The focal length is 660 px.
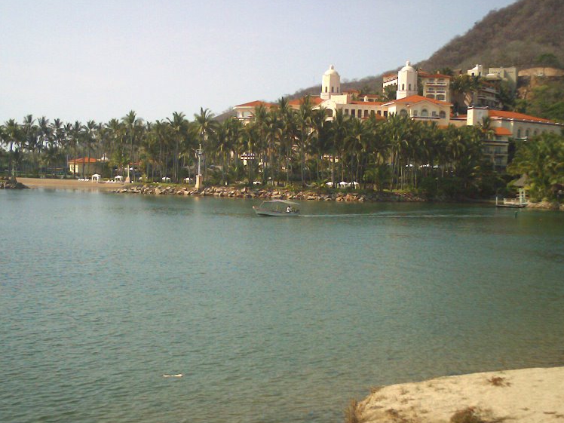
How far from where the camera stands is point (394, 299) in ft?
86.3

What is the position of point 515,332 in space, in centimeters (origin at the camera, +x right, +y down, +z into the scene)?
(739, 382, 2103)

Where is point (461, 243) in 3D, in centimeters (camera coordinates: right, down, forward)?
(1297, 235, 4790)

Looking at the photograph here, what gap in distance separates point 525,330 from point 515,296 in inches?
262

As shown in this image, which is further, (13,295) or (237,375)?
(13,295)

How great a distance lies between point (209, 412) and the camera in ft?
44.4

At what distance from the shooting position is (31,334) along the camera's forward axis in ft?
62.9

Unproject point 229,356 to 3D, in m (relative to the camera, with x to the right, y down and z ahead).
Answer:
(-1.40, 3.87, 17.56)

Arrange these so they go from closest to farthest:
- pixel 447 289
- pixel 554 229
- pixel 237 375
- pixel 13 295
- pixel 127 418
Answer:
pixel 127 418 < pixel 237 375 < pixel 13 295 < pixel 447 289 < pixel 554 229

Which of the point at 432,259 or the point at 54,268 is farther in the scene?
the point at 432,259

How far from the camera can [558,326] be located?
72.4 feet

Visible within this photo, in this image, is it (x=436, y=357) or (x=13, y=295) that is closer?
(x=436, y=357)

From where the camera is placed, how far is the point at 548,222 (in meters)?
69.7

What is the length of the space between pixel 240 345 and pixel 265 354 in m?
1.08

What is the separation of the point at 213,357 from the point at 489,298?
46.7ft

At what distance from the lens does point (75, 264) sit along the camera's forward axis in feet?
109

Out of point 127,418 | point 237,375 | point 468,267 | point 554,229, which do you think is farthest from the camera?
point 554,229

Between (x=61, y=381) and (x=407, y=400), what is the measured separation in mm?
8103

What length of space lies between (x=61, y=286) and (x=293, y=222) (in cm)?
3780

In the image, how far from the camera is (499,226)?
209 ft

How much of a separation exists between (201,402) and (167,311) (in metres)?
9.12

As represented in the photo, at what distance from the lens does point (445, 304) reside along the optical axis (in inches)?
1009

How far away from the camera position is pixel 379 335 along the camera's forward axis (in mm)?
20085
